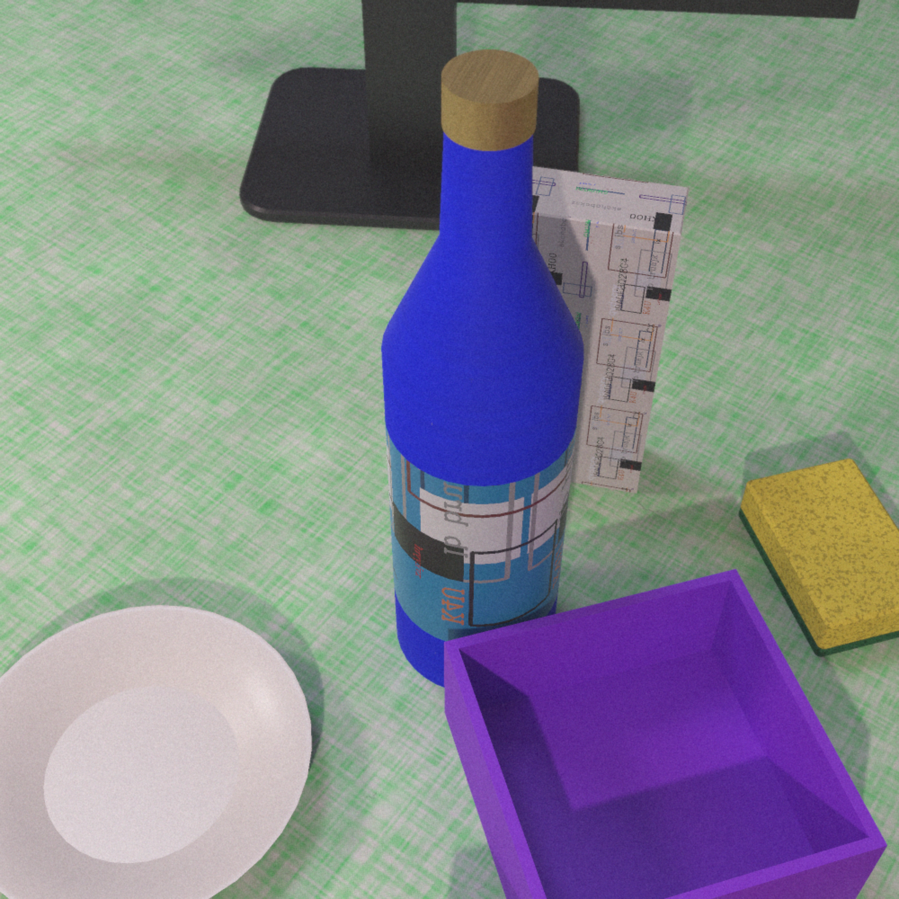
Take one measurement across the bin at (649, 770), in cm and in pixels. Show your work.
Physical span: about 14.6 cm
Edges: (478, 813), (821, 727)
Apparent span = sqrt((821 - 478)^2 + (813 - 727)^2) = 354 px
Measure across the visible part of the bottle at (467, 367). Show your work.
Physical span: about 7.3 cm
Edges: (383, 372), (582, 362)
Apparent span = sqrt((582 - 383)^2 + (372 - 362)^2) = 199 px
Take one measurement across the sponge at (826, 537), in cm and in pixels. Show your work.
Physical span: about 9.4 cm
Edges: (790, 471), (883, 640)
Apparent span = sqrt((883 - 790)^2 + (640 - 471)^2) = 193 px
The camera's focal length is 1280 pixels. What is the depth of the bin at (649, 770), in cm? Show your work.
Distance = focal length * physical span / apparent span = 1280 * 14.6 / 354 = 52.8 cm
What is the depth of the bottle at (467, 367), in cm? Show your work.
Distance = focal length * physical span / apparent span = 1280 * 7.3 / 199 = 47.0 cm
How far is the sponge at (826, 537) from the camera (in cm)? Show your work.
Distance = focal length * physical span / apparent span = 1280 * 9.4 / 193 = 62.3 cm
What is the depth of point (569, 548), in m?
0.647
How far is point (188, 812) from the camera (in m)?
0.549
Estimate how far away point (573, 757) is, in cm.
56.7
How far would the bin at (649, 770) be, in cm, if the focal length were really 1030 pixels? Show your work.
Distance = focal length * physical span / apparent span = 1030 * 14.6 / 354 = 42.5 cm
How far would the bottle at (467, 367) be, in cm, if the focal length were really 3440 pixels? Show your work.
Distance = focal length * physical span / apparent span = 3440 * 7.3 / 199 = 126.2 cm
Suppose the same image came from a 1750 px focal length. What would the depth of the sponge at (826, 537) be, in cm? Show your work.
Distance = focal length * physical span / apparent span = 1750 * 9.4 / 193 = 85.2 cm
